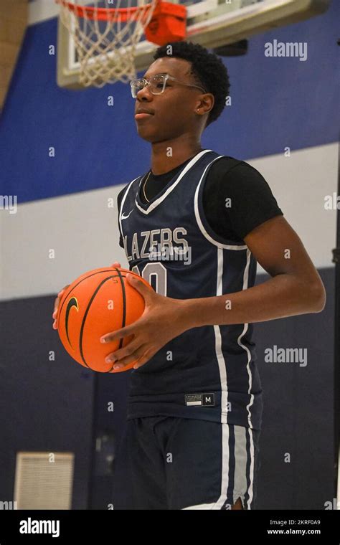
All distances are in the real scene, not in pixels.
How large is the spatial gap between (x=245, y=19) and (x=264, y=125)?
21.7 inches

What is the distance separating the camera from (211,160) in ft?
15.0

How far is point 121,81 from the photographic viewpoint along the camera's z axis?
29.6 feet

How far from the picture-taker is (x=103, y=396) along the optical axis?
341 inches

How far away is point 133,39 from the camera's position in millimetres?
8327

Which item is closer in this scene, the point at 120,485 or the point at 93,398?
the point at 120,485

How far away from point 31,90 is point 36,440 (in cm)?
235

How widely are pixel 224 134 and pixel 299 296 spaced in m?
3.83

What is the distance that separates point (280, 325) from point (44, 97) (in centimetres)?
310

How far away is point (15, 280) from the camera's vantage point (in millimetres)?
9886

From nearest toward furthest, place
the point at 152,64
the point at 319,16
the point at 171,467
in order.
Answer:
the point at 171,467, the point at 152,64, the point at 319,16

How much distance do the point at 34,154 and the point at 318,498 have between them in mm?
3734

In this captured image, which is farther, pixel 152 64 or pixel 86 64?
pixel 86 64

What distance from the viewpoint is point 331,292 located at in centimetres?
705

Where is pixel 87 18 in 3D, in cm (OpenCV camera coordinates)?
(-48, -147, 860)

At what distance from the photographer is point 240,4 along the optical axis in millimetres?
7635

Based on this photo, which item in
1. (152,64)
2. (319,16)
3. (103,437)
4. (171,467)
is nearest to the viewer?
(171,467)

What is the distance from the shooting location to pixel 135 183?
499 centimetres

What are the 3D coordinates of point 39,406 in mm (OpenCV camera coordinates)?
(-826, 844, 9369)

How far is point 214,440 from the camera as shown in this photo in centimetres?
418

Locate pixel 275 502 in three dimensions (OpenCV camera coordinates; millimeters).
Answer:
(509, 1106, 7143)

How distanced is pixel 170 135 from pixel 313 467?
8.59 ft

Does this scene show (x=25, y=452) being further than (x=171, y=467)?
Yes
